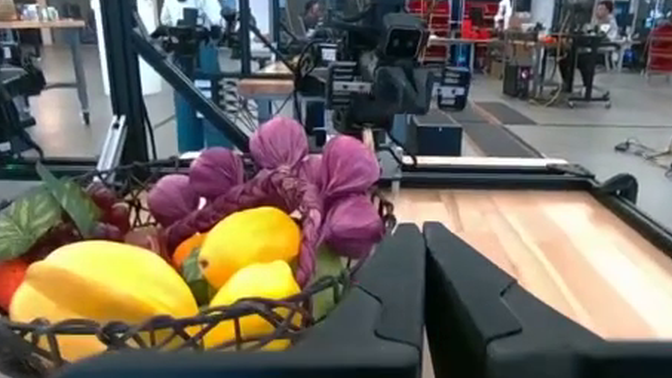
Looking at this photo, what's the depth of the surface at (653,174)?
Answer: 3644 mm.
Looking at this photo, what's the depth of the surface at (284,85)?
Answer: 2084 mm.
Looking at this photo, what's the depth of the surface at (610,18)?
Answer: 5582 mm.
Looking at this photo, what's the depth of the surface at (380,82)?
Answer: 571 mm.
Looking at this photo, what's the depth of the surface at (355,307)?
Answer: 67 mm.
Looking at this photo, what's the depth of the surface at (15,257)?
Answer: 359 mm.
